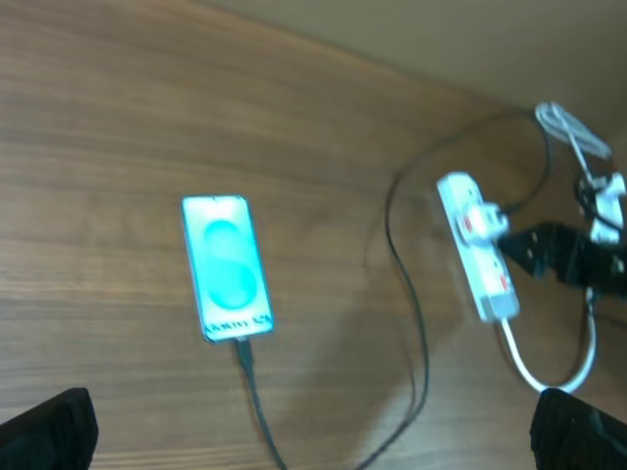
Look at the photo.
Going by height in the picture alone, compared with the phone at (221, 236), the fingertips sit lower.
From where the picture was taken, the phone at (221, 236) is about 17.8 in away.
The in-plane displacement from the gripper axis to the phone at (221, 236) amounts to 3.9 in to the left and 4.4 in down.
